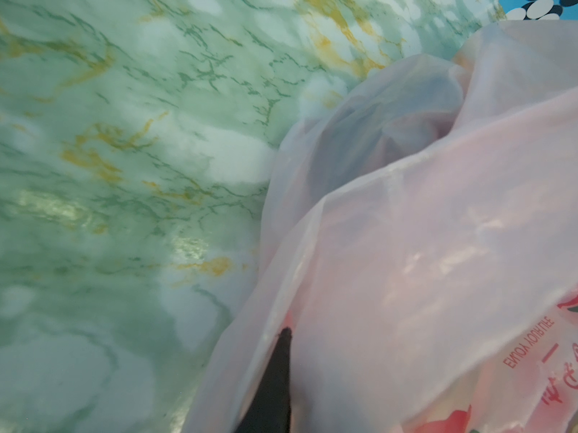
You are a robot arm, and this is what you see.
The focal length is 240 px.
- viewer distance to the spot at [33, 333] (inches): 3.2
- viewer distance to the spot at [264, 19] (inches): 4.6
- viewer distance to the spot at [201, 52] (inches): 4.1
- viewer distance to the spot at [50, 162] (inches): 3.3
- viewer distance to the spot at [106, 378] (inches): 3.6
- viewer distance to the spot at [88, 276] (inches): 3.5
